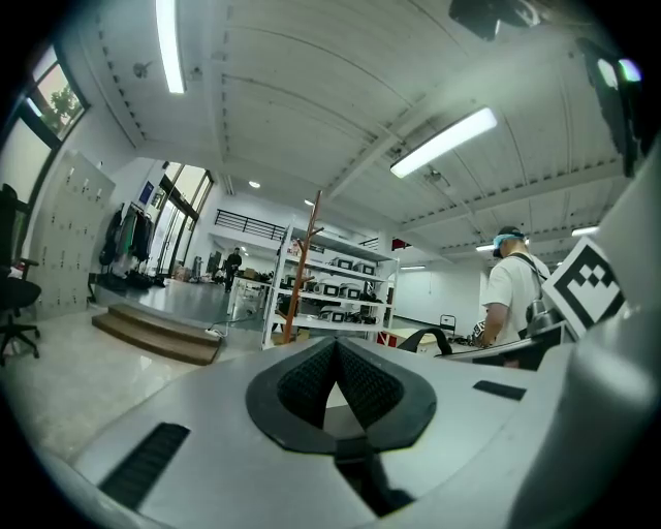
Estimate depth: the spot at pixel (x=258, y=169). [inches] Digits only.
87.4

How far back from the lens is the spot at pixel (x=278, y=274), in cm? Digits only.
177.3

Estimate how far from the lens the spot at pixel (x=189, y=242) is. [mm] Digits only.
4896

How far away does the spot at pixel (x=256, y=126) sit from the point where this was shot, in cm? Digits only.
148.7

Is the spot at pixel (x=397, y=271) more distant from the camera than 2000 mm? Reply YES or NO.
YES.

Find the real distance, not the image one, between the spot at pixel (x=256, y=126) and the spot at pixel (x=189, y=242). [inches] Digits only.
232.8

